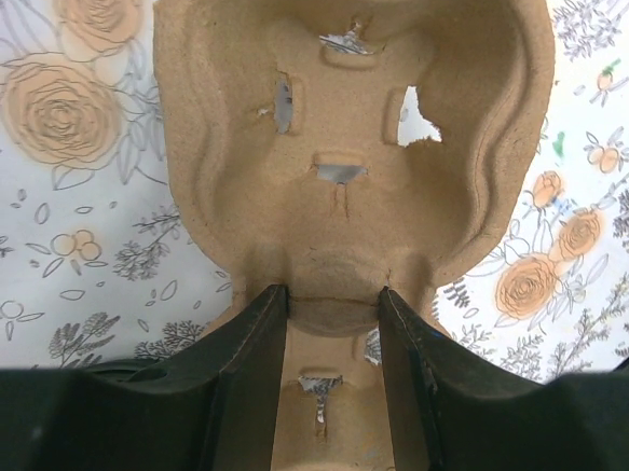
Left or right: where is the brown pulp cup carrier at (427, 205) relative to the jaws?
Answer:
right
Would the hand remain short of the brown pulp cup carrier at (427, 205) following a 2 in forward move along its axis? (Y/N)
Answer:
N
